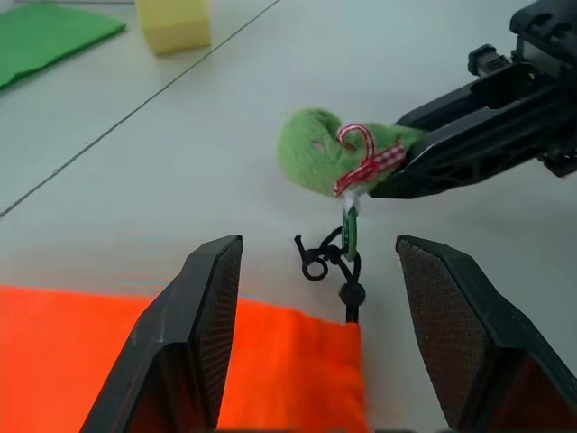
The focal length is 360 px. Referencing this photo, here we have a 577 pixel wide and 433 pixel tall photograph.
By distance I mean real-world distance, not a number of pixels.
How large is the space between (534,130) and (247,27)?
0.276 metres

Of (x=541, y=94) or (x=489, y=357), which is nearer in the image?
(x=489, y=357)

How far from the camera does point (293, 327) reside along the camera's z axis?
13.2 centimetres

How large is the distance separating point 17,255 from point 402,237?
0.177 m

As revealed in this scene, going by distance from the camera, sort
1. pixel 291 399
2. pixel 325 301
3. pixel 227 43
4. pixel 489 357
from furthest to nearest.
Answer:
pixel 227 43 → pixel 325 301 → pixel 291 399 → pixel 489 357

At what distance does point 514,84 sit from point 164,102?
0.214 meters

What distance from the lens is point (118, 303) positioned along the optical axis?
0.144m

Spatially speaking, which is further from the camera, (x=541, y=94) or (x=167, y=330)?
(x=541, y=94)

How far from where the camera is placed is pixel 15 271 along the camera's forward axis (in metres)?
0.163

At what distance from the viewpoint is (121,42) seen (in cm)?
32.2

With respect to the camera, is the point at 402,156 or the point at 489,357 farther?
the point at 402,156

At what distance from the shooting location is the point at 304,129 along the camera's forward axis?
0.139 metres

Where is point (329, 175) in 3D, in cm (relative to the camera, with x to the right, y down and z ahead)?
(1.5, -1.6, 13.2)

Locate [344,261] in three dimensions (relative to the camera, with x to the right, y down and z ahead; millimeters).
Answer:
(25, 19, 157)

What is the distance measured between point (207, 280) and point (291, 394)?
0.225ft

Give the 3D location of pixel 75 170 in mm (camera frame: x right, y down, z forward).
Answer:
(-128, -29, 211)

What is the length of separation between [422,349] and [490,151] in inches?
3.01

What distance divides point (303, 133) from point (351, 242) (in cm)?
4.6

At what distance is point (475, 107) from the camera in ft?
0.465

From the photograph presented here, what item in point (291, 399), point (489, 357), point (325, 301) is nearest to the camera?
point (489, 357)

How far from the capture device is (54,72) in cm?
29.3

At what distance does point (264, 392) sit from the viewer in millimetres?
119

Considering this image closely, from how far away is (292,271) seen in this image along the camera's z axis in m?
0.157
